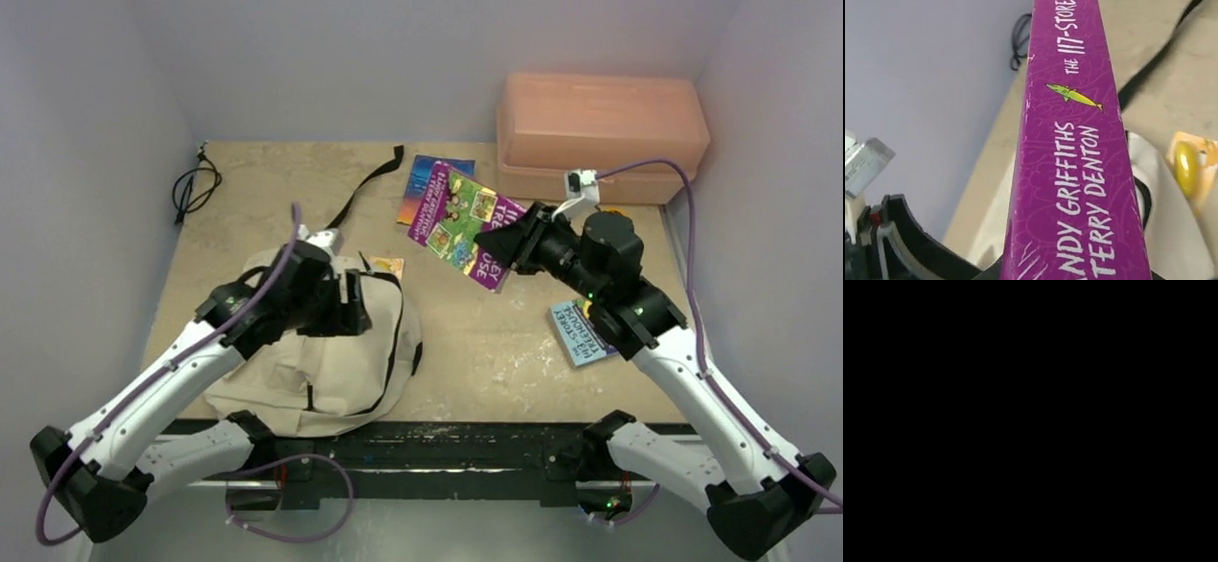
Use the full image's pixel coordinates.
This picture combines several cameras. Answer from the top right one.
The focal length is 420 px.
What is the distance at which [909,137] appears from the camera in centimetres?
80.0

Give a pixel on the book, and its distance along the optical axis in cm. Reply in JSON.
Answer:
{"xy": [1068, 140], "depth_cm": 9.2}

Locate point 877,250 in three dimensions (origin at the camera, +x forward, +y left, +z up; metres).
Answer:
(0.327, 0.115, -0.083)

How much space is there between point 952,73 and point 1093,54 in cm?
73.9

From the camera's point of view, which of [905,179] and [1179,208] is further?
[905,179]

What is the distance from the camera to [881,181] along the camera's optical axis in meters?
0.781

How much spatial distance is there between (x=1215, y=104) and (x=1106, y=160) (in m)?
0.450

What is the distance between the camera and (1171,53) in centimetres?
57.0

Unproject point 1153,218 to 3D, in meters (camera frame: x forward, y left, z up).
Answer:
(0.387, -0.116, -0.074)

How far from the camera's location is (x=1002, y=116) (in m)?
0.853

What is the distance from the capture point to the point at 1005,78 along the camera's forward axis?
895 mm

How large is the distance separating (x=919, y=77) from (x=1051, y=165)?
2.470ft

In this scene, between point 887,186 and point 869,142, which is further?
point 887,186

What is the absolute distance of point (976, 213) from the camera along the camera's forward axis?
0.788m

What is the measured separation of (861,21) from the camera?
734 mm

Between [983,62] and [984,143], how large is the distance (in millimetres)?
166

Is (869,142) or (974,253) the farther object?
(974,253)

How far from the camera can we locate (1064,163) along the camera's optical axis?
0.086 m
